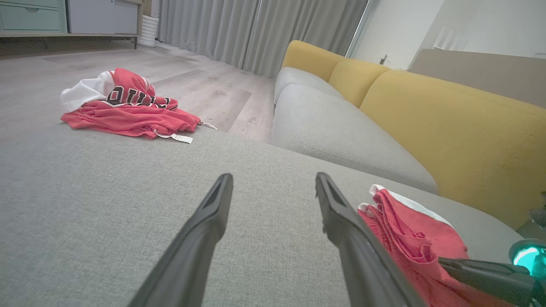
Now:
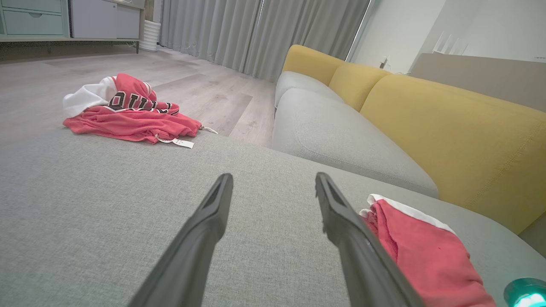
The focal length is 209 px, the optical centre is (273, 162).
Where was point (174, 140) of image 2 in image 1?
[173, 136]
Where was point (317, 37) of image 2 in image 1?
[316, 32]
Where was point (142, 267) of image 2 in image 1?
[141, 261]
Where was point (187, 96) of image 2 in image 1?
[186, 92]
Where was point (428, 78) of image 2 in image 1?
[428, 74]
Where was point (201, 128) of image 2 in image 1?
[200, 124]
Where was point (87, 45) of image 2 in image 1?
[84, 40]
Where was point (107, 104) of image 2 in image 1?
[105, 99]
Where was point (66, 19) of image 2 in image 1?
[63, 14]
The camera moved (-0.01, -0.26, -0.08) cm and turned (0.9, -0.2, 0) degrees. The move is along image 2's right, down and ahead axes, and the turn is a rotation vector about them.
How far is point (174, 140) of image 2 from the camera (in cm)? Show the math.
Same point in image 1: (173, 136)
Lens distortion: small
With the camera's turn undone = (173, 136) rotated by (-0.9, 0.2, 0) degrees = (174, 139)
Disparity in y = 139 - 140 = -1 px, too small to triangulate
Depth by eye ≈ 35.7 cm
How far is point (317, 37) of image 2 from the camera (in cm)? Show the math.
Same point in image 1: (316, 32)
Lens distortion: small
With the camera's turn undone = (316, 32) rotated by (-0.9, 0.2, 0) degrees = (316, 36)
Disparity in x = 316 - 317 = -1 px, too small to triangulate
Depth by eye ≈ 327.0 cm
